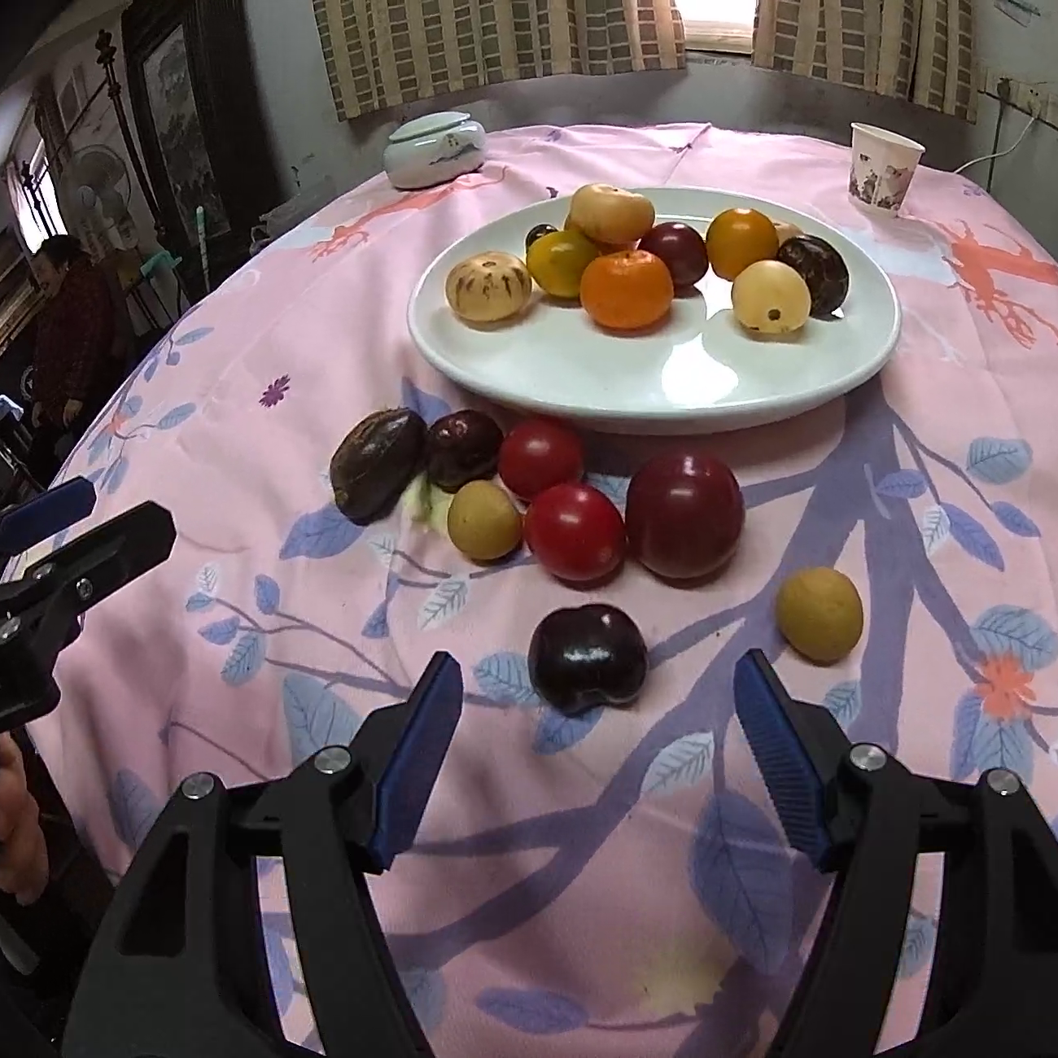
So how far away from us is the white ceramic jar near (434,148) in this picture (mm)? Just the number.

444

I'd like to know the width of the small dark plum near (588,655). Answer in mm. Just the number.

33

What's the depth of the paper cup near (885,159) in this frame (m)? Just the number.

0.294

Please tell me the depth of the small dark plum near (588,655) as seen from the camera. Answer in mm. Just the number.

130

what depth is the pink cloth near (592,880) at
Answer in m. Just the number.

0.111

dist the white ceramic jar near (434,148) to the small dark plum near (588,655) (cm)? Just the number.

61.6

